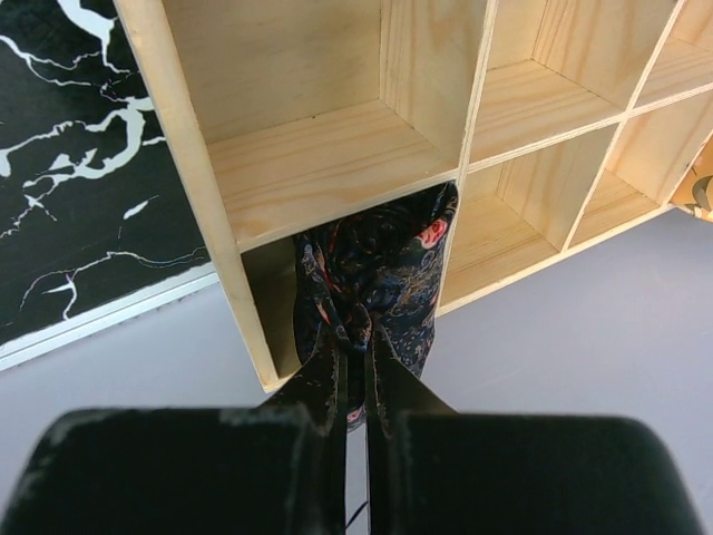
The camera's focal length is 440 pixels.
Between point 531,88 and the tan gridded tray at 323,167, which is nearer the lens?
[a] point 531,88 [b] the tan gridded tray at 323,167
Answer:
[b] the tan gridded tray at 323,167
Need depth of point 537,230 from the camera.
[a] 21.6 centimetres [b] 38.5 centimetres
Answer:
[a] 21.6 centimetres
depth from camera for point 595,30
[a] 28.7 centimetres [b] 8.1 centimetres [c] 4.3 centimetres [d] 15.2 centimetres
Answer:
[d] 15.2 centimetres
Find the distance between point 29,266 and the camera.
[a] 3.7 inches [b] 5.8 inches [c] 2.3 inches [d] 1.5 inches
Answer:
[b] 5.8 inches
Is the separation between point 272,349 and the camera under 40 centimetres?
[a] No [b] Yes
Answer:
[b] Yes
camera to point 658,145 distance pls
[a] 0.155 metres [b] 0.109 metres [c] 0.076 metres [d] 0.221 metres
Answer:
[d] 0.221 metres
